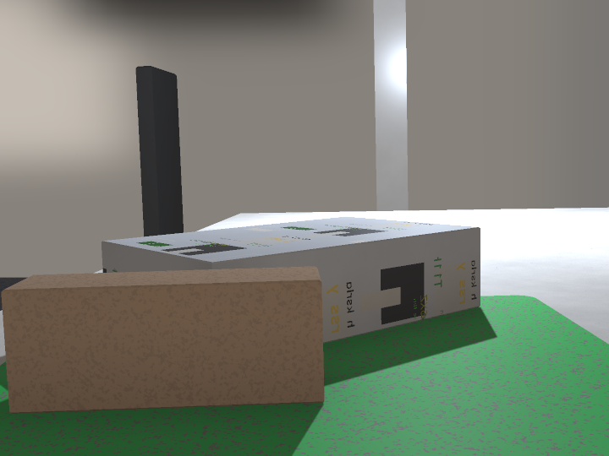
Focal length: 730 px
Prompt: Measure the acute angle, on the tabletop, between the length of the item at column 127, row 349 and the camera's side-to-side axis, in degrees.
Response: 2°.

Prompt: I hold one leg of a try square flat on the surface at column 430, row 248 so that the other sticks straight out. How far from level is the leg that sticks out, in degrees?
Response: 0°.

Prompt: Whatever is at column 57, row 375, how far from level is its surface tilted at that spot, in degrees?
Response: 90°.

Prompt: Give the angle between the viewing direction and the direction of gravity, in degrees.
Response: 84°.

